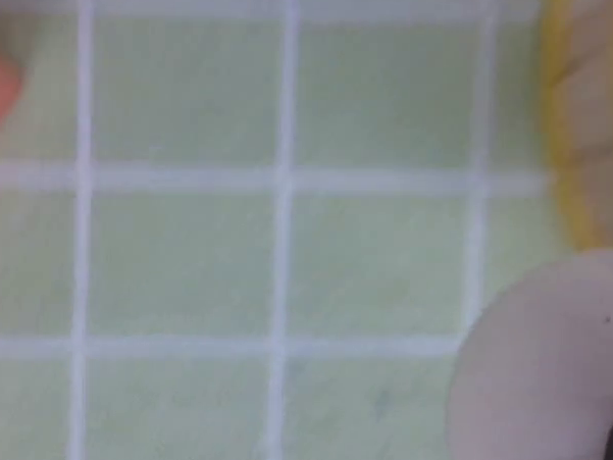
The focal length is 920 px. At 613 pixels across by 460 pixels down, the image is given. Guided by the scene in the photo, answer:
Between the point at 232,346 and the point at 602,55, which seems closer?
the point at 602,55

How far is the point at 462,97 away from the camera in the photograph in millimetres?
238

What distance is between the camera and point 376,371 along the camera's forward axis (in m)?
0.237

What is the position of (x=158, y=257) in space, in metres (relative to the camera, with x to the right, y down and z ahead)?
(-0.037, 0.007, 0.233)

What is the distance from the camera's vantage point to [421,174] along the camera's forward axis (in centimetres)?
23.8

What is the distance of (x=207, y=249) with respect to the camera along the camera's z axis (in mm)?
234

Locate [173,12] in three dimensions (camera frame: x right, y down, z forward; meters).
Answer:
(-0.033, -0.054, 0.233)

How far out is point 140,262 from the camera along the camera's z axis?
0.233 meters

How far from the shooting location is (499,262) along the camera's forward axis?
0.239m

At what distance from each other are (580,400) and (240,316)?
0.441 feet

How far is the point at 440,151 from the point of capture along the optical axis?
0.238 m

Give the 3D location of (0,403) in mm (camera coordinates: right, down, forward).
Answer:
(-76, 43, 230)

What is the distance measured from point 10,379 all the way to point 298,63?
10.7 centimetres

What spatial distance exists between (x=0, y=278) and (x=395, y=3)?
121mm

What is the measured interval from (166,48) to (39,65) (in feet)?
0.104

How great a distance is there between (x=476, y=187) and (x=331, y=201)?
38 millimetres

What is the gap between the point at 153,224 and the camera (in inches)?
9.18

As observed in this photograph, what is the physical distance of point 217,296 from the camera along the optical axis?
9.22 inches

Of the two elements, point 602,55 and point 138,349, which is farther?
point 138,349

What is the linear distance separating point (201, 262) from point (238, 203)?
18mm
